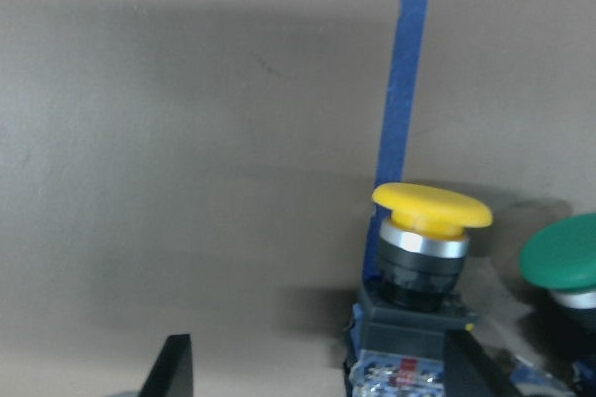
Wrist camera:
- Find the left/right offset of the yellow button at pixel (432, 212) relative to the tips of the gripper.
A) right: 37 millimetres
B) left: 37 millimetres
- A)
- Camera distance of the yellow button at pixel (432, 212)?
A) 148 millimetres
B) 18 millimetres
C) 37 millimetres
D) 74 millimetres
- A)
